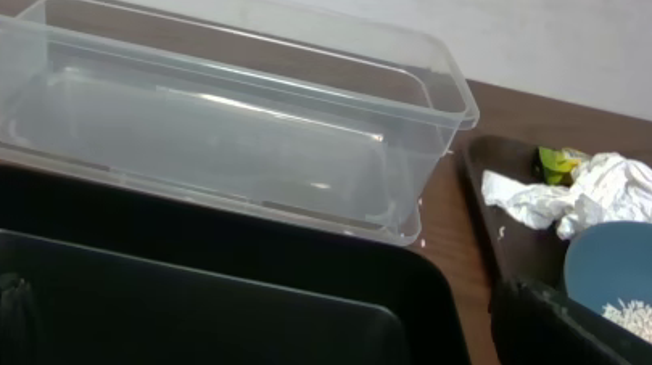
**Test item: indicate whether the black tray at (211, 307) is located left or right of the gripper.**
left

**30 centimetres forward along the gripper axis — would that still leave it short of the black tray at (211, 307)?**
no

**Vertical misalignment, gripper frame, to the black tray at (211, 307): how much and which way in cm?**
14.2 centimetres down

